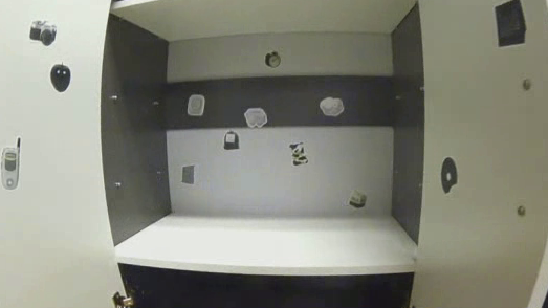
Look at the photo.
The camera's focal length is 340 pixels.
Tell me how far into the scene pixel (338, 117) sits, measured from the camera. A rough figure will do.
Somewhere near 0.71 m.
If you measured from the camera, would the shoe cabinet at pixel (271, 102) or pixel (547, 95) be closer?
The nearer one is pixel (547, 95).
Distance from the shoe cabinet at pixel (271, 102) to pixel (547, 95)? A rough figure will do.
I get 0.60 m.
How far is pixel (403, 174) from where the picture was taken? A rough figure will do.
It's 0.60 m away.
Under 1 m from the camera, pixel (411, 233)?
yes
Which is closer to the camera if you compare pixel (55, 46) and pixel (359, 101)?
pixel (55, 46)
